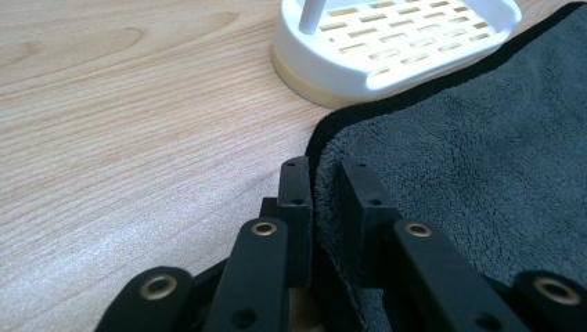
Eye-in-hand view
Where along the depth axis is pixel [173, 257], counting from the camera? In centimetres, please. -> Somewhere near 9.5 centimetres.
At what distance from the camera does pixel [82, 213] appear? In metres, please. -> The camera is 0.096 metres from pixel [82, 213].
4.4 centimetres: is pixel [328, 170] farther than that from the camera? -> Yes
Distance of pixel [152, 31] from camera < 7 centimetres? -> No
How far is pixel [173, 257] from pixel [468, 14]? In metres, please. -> Approximately 0.228 metres.
